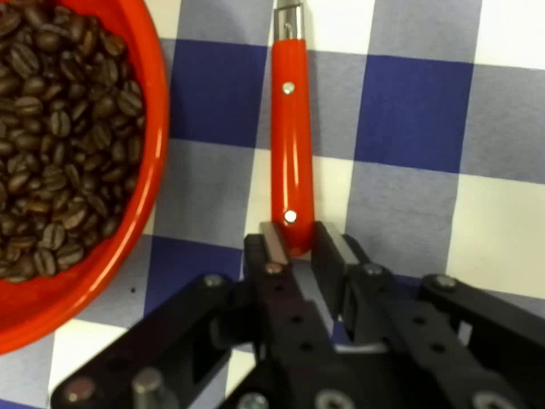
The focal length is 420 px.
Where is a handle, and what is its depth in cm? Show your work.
Position in the image: (293, 206)
Edges: (291, 38), (293, 255)
Apparent span = sqrt((293 - 291)^2 + (255 - 38)^2) = 217 px
True span: about 8.5 cm
Distance from the camera = focal length * true span / apparent span = 420 * 8.5 / 217 = 16.5 cm
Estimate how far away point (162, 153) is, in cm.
12.7
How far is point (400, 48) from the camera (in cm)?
16.6
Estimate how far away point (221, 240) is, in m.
0.179
